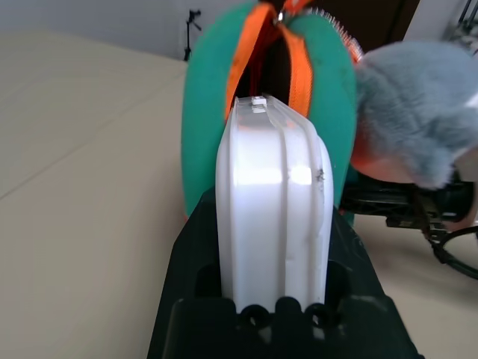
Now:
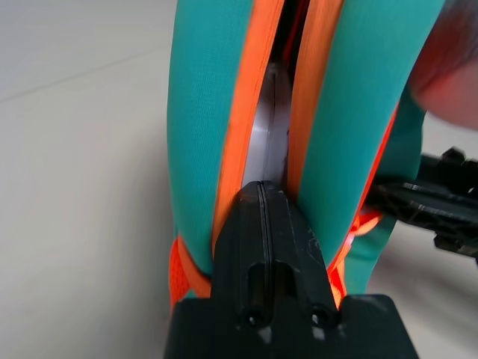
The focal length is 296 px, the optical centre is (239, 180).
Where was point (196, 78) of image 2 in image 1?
[198, 180]
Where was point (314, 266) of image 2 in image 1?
on the gripper
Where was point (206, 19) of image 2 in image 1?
[198, 149]
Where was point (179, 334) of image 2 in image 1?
on the gripper
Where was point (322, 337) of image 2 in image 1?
on the gripper
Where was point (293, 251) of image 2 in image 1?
on the gripper
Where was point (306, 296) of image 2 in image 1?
on the gripper
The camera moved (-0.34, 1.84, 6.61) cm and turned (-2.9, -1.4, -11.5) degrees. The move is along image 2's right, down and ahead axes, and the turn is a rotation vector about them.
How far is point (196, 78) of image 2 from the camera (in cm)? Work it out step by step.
Match in image 1: (198, 180)
Lens distortion: small
Corrected for the turn = (198, 180) rotated by (2.9, 1.4, 11.5) degrees = (208, 158)
Parallax in y = 158 - 78 = 80 px
Pixels from centre = 158 - 180 = -22 px
Depth = (focal length * move down - pixels from centre * move ahead) / parallax = (296 * 1.84 - (-22) * 6.61) / 80 = (544.64 - (-145.42)) / 80 = 690.06 / 80 = 8.6 cm
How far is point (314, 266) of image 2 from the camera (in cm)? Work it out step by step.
Match in image 1: it moves with the camera, so can't triangulate
Depth ~ 7.6 cm
